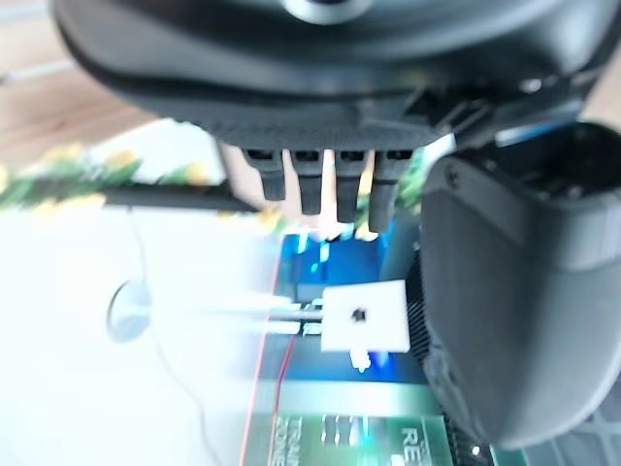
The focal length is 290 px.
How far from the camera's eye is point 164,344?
50.68 inches

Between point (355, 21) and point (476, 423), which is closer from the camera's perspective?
point (355, 21)

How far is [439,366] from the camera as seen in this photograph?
0.09m

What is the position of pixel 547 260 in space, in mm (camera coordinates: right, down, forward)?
(37, 3, 50)

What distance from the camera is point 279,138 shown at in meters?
0.07

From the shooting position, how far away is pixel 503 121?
54 millimetres

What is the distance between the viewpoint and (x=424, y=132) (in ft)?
0.21

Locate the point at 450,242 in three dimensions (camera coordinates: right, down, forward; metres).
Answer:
(0.029, 0.000, 0.069)

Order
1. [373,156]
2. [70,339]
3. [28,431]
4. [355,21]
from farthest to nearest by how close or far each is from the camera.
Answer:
[70,339], [28,431], [373,156], [355,21]

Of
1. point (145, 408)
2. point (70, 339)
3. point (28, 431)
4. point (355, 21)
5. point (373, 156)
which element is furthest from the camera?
point (145, 408)

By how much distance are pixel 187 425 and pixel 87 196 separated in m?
1.55

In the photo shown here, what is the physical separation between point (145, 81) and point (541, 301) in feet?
0.27

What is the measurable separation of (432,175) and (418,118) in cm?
1.5

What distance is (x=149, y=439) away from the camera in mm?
1202

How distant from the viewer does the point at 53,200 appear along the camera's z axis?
348 millimetres

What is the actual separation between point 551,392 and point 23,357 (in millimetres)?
1080

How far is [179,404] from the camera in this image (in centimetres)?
140.9

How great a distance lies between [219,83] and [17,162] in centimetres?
46.1

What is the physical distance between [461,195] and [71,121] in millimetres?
542

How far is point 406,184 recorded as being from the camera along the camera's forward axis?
0.35 meters

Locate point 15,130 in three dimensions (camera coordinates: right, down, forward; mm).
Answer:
(-411, -146, 386)

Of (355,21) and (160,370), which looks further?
(160,370)

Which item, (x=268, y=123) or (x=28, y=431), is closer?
(x=268, y=123)
